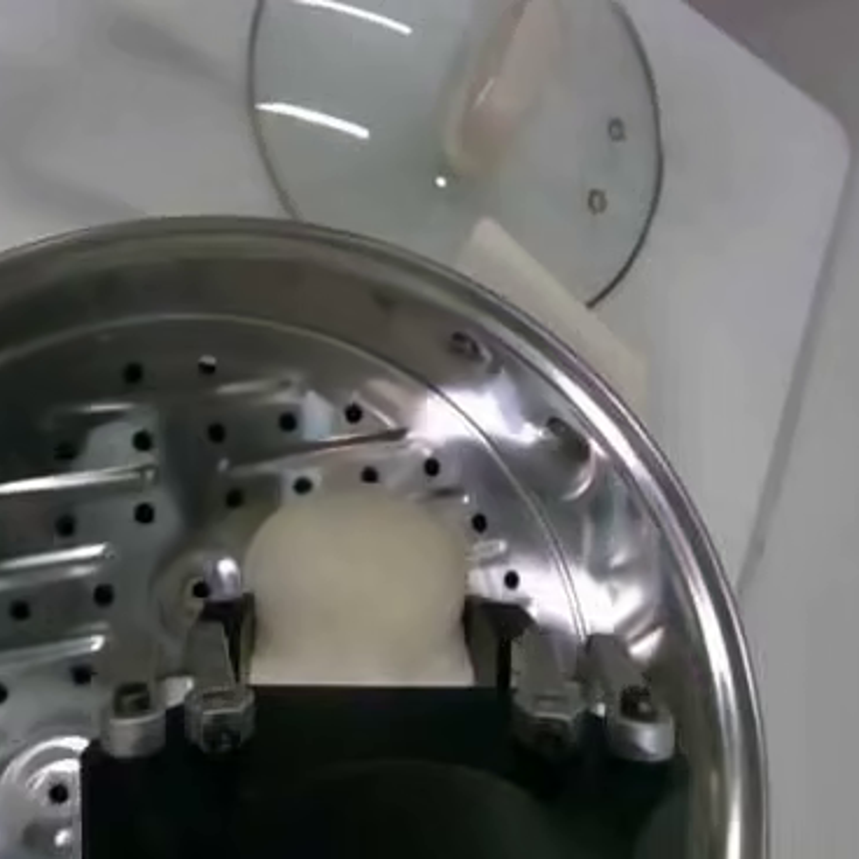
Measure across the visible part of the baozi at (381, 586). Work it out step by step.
Physical size ≈ 6.4 cm
Endpoints: (256, 592), (466, 583)
Size in the image = √((466 - 256)² + (592 - 583)²) = 210 px
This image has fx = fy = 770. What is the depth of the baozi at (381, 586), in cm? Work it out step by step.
Distance = focal length × physical size / size in the image = 770 × 6.4 / 210 = 23.5 cm
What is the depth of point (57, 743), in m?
0.231
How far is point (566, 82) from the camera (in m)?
0.490
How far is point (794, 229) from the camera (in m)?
0.545
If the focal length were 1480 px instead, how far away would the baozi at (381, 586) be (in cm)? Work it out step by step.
Distance = focal length × physical size / size in the image = 1480 × 6.4 / 210 = 45.1 cm
